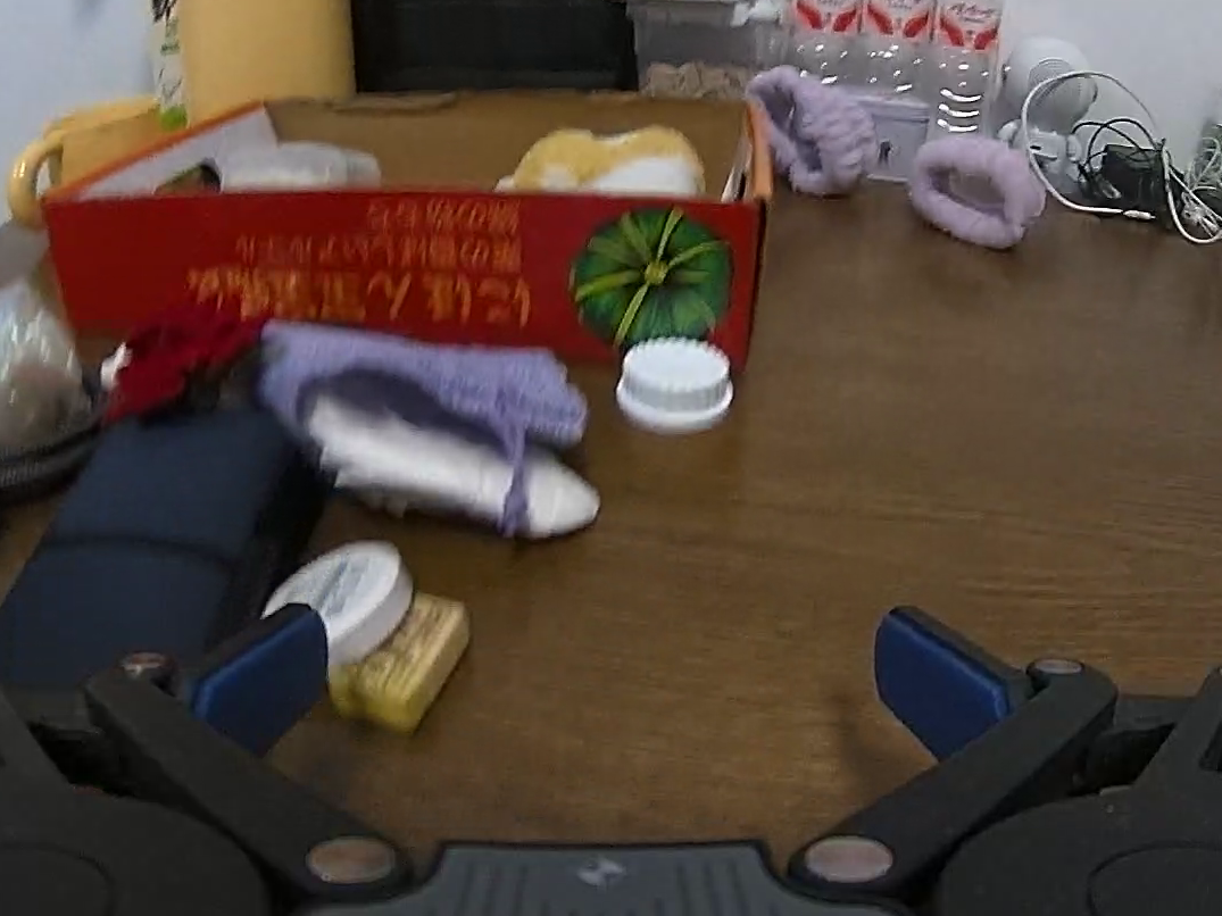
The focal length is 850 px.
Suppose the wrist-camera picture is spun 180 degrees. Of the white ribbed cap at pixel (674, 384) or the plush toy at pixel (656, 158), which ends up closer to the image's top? the white ribbed cap
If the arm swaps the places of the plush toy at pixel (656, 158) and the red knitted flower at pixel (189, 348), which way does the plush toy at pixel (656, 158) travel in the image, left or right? left
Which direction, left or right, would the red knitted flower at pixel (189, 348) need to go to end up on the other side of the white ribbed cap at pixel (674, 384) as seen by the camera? right
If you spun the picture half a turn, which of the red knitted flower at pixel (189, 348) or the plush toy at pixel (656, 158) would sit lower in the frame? the plush toy
